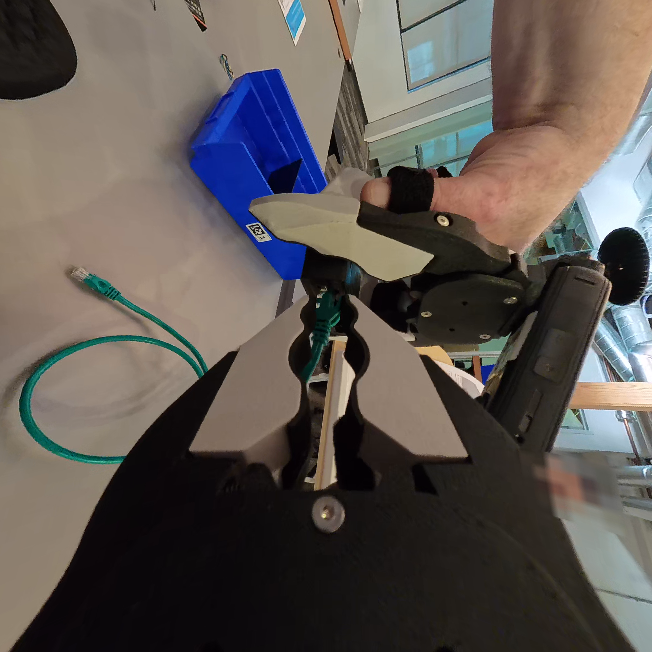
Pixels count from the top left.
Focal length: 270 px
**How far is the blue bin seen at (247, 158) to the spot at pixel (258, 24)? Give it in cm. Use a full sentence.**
The distance from the blue bin seen at (247, 158) to the spot at pixel (258, 24) is 62.8 cm.

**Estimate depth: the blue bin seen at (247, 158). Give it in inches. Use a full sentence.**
The blue bin seen at (247, 158) is at a depth of 13.9 in.

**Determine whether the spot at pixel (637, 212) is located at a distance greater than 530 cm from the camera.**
nope

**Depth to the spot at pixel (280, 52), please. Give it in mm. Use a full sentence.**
Seen from the camera, the spot at pixel (280, 52) lies at a depth of 774 mm.

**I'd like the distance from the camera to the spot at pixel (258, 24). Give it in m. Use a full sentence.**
The camera sees the spot at pixel (258, 24) at a depth of 0.679 m.

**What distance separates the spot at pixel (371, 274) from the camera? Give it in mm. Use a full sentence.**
The depth of the spot at pixel (371, 274) is 146 mm.

